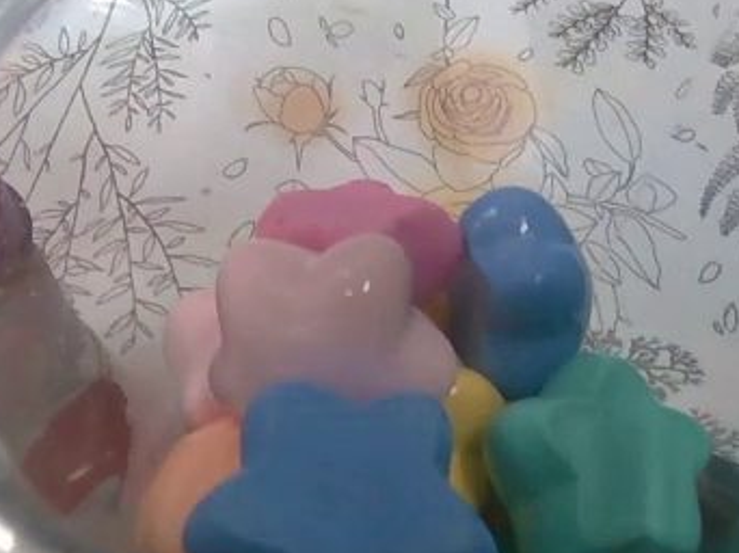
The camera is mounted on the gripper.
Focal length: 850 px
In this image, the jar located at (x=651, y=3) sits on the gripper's right.
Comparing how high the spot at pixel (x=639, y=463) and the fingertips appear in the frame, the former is lower.
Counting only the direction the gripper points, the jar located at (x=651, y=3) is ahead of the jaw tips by 102 millimeters.
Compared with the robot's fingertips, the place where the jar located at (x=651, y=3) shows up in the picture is higher.
